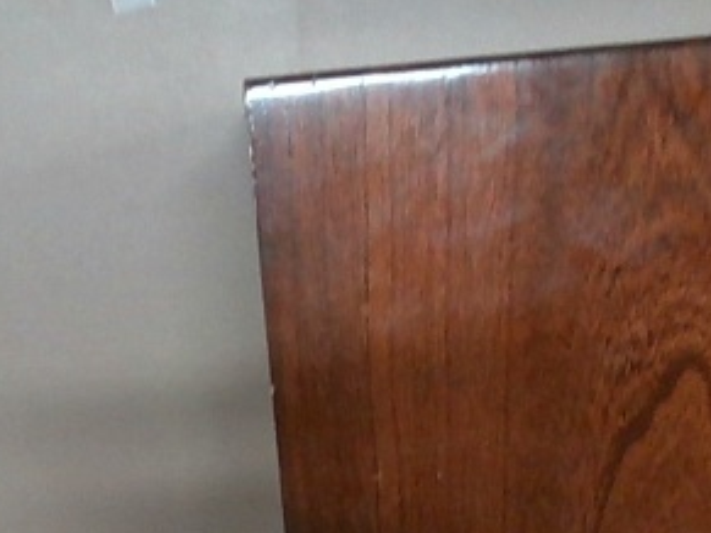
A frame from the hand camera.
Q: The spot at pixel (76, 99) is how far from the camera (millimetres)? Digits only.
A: 537
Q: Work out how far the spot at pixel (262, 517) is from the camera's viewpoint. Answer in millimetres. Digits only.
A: 573
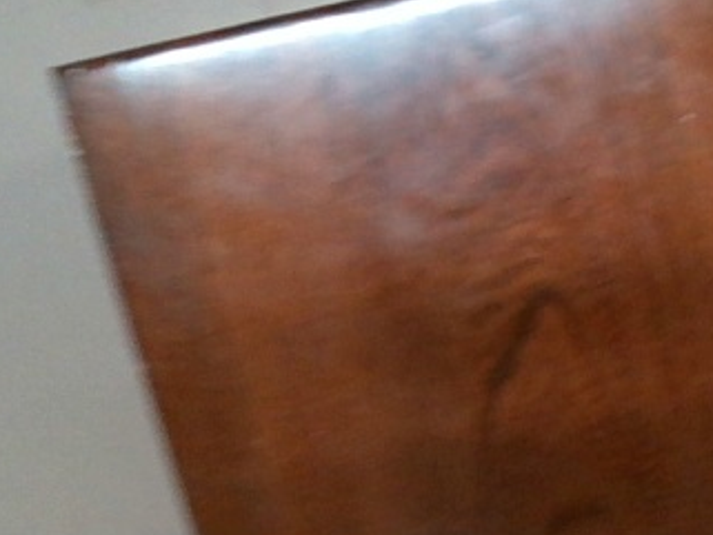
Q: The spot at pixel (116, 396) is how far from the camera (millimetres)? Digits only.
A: 579
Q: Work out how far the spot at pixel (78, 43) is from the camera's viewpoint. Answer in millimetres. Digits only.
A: 542
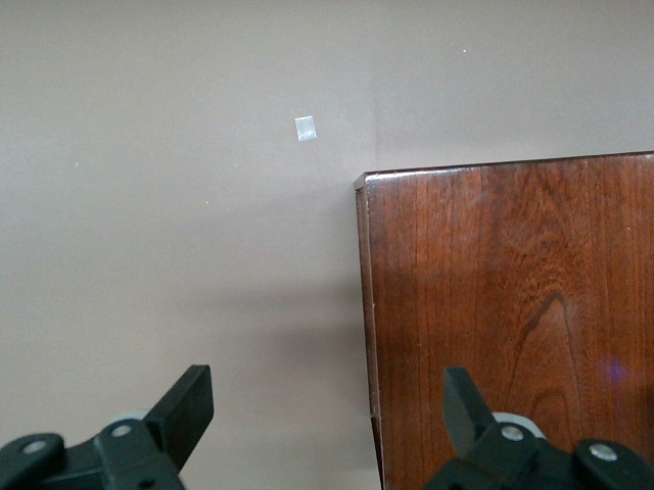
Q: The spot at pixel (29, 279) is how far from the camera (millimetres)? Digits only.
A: 560
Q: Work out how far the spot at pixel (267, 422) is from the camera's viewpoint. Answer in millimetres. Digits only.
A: 579
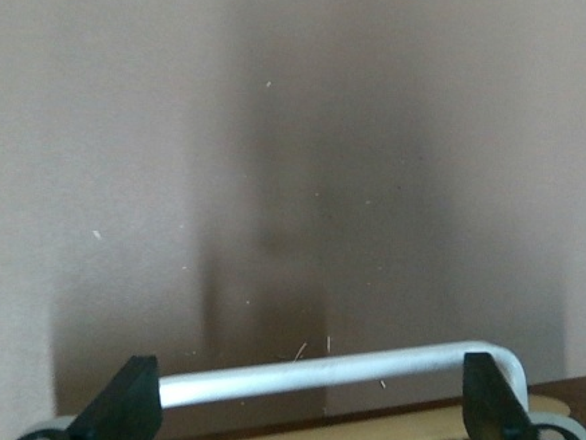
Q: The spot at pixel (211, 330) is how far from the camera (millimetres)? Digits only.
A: 345
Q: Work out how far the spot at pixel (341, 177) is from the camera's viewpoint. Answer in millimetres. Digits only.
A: 357
